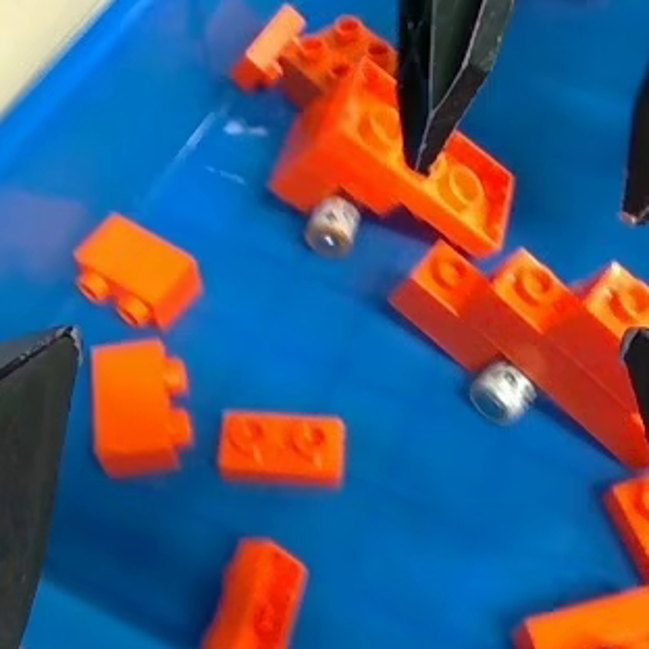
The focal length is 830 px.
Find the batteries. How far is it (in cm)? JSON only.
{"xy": [502, 390], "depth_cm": 20.1}
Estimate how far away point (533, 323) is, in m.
0.187
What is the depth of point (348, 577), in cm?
18.9
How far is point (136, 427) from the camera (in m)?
0.198
